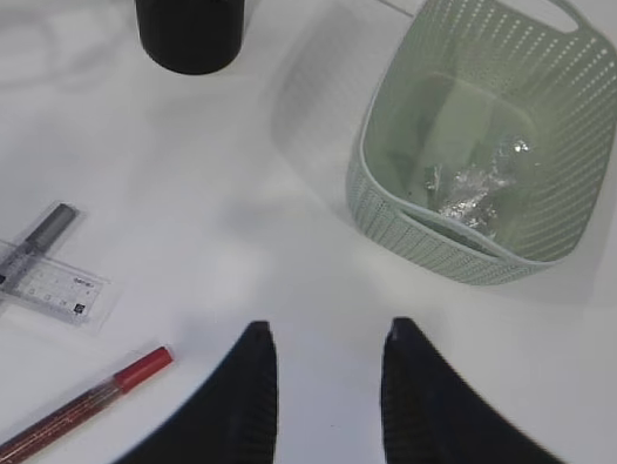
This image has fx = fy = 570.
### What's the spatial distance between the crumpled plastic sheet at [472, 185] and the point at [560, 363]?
around 0.139 m

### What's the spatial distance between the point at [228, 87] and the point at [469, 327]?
around 0.256 m

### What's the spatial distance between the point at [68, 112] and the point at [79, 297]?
around 0.140 m

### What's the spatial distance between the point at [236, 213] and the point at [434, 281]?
around 0.150 m

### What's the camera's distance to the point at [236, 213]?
around 0.411 m

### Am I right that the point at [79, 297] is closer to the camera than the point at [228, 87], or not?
yes

